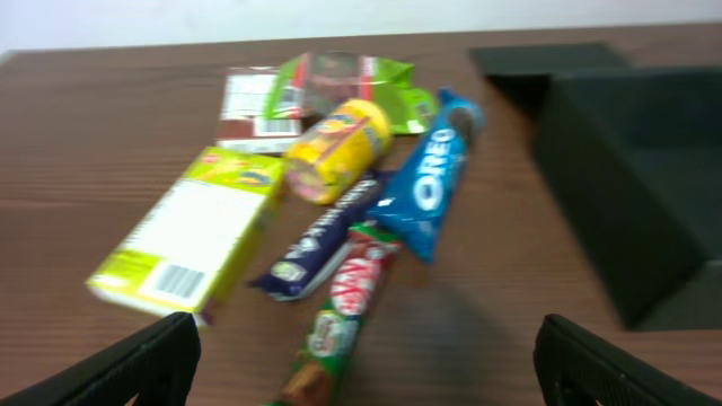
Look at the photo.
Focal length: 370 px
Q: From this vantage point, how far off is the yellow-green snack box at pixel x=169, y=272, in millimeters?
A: about 237 millimeters
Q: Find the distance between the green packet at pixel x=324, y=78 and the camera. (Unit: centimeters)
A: about 39.6 centimeters
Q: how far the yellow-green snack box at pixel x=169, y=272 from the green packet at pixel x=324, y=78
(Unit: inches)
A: about 10.0 inches
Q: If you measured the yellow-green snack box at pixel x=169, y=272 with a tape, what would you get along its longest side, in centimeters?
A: about 15.1 centimeters
